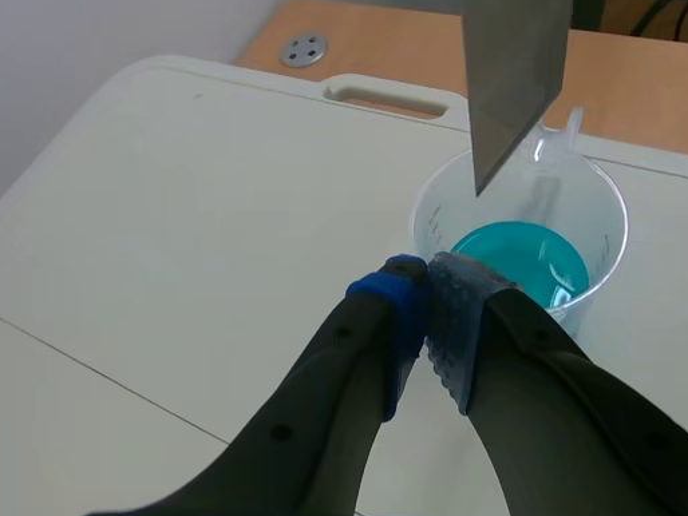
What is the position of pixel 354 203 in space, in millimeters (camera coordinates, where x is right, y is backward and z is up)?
(7, -359, 37)

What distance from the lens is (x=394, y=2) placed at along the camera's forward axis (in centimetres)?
118.1

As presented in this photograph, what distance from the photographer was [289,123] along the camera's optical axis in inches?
16.36

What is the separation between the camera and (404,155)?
37.0 centimetres

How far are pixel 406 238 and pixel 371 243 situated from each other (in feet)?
0.074

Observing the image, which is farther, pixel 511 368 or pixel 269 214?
pixel 269 214

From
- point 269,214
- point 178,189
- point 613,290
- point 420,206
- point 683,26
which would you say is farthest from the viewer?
point 683,26

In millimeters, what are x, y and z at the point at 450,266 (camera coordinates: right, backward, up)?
(24, -118, -2)

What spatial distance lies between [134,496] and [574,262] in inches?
10.71

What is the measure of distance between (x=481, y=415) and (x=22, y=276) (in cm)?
40.0

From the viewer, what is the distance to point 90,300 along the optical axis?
376 mm

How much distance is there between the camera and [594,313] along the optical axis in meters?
0.277

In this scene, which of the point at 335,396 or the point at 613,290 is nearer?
the point at 335,396

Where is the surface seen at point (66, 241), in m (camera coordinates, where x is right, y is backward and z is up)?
(-0.210, -0.411, 0.013)

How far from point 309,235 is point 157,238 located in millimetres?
117

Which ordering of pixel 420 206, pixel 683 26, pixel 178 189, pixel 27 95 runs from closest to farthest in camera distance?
pixel 420 206, pixel 178 189, pixel 27 95, pixel 683 26

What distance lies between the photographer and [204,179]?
40.8 centimetres

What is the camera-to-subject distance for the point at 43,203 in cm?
43.9

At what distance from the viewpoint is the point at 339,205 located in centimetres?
36.2

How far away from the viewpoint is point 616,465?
61 millimetres

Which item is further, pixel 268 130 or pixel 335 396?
pixel 268 130

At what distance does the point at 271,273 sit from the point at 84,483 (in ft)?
0.528

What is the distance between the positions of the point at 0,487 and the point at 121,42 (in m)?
0.531
